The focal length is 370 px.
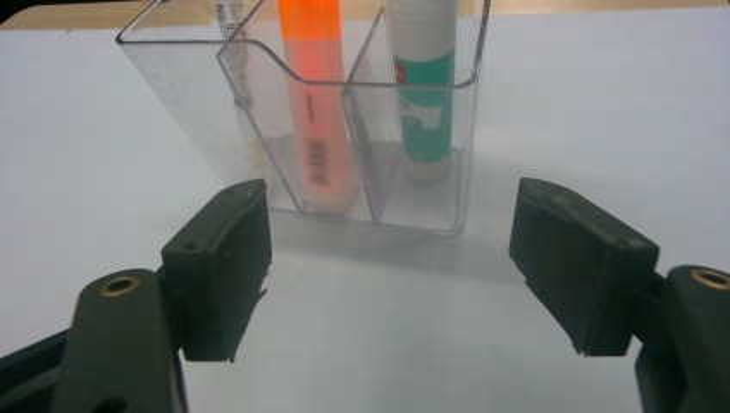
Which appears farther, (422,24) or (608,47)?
(608,47)

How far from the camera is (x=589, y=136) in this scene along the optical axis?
202 mm

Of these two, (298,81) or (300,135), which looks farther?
(300,135)

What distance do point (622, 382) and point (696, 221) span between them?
8.5 centimetres

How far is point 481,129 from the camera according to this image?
21.7 cm

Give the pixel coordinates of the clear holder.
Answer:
(260, 112)

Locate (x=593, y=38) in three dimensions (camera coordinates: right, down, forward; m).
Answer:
(0.154, -0.114, 0.249)

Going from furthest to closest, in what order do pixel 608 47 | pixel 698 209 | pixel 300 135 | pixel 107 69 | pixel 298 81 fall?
pixel 107 69
pixel 608 47
pixel 698 209
pixel 300 135
pixel 298 81

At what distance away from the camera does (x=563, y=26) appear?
26.3 centimetres

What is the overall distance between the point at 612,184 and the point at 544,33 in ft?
0.447

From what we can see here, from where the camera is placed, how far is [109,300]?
6.4 centimetres

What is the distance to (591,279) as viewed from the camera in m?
0.076

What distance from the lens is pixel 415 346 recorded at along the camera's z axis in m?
0.152

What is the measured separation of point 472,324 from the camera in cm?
15.4

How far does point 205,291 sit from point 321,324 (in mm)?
100

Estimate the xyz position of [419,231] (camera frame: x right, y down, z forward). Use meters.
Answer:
(0.027, 0.012, 0.184)

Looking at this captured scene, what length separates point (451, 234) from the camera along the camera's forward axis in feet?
0.588

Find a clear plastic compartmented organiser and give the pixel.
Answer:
(302,129)
